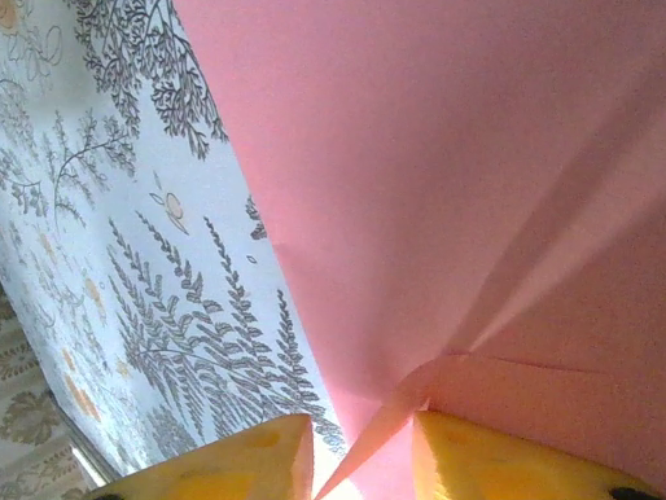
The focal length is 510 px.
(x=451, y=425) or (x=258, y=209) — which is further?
(x=258, y=209)

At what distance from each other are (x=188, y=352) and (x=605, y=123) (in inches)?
5.97

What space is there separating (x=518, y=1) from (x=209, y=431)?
0.180 m

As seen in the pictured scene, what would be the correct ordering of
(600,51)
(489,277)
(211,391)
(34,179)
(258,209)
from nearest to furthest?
(600,51), (489,277), (258,209), (211,391), (34,179)

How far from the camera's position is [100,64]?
13.5 centimetres

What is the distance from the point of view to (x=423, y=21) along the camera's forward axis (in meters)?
0.061

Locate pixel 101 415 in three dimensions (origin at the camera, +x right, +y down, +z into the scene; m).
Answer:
(-0.161, 0.115, 0.361)

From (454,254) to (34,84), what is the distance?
0.583 feet

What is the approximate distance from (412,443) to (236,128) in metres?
0.069

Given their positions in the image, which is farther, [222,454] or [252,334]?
[252,334]

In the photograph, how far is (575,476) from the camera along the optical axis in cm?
6.5

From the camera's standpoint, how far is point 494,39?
2.17 inches

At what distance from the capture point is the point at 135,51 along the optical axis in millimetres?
118

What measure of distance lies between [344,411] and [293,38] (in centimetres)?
7.6

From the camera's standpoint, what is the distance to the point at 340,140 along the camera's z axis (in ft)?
0.261

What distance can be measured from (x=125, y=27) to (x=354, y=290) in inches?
3.24

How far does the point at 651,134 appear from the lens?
1.86 inches

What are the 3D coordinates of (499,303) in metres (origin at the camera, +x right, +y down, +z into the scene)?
(0.023, 0.007, 0.069)

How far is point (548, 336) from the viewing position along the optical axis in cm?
6.5

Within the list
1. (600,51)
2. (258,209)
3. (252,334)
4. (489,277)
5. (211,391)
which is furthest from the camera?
(211,391)

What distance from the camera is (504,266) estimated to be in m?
0.066

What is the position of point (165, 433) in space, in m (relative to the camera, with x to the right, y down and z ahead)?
(-0.079, 0.086, 0.241)

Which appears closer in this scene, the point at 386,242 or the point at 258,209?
the point at 386,242
